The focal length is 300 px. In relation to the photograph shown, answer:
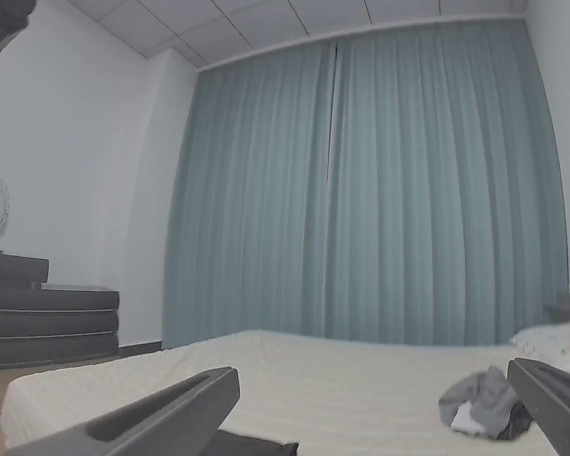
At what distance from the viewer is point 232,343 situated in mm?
1562

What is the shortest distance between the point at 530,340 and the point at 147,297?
116.03 inches

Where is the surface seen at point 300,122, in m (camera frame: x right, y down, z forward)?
(0.107, -0.873, 2.427)

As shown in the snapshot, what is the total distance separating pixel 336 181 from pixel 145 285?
1959 millimetres

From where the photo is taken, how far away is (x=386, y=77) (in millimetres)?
2121

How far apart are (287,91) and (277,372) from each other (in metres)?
2.274

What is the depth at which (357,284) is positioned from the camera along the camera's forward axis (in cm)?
199.3

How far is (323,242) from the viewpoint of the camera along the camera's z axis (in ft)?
7.091

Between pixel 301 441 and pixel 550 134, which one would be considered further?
pixel 550 134

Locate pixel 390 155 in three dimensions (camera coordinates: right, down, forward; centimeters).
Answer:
(74.8, -52.6, 201.0)

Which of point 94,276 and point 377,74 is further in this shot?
point 94,276

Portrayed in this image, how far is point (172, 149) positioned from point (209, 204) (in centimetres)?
77.9

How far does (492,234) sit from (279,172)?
5.509 ft

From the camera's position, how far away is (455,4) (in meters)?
1.738

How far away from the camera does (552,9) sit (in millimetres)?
1092

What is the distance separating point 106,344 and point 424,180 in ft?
9.254

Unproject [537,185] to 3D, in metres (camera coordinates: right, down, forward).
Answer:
(1.631, -0.279, 1.478)

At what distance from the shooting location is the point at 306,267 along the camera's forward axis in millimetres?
2193

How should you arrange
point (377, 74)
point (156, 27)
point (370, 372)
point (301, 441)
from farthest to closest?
1. point (156, 27)
2. point (377, 74)
3. point (370, 372)
4. point (301, 441)

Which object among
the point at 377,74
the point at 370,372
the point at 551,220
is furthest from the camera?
the point at 377,74

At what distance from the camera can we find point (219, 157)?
279.2cm

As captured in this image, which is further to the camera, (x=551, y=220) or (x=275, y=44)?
(x=275, y=44)

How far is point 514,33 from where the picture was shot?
163.4 cm
